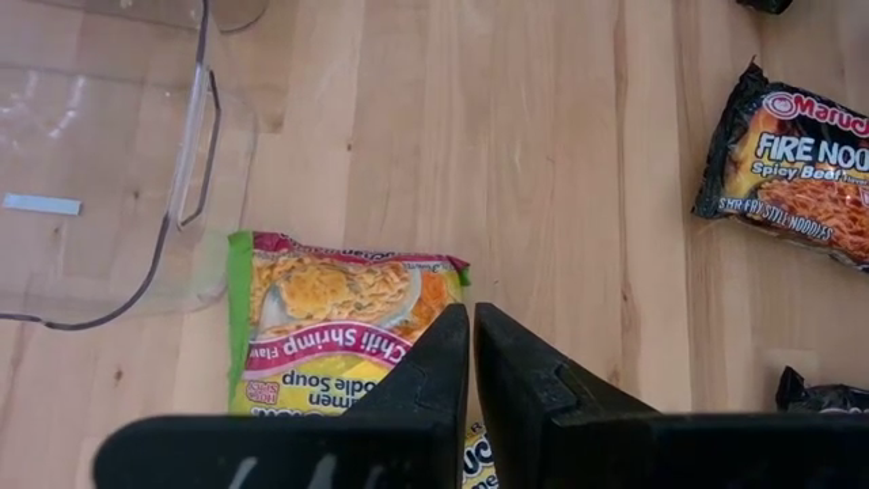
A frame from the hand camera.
- Wiping the photo from its right edge toward its left edge, which gets reached sooner, the black Maruchan packet at (785, 175) or the chili shrimp packet at (333, 307)?
- The black Maruchan packet
- From the camera's view, a person staring at the black Maruchan packet at (785, 175) hears 'look at the chili shrimp packet at (333, 307)'. Which way do they turn, left or right?
- Left
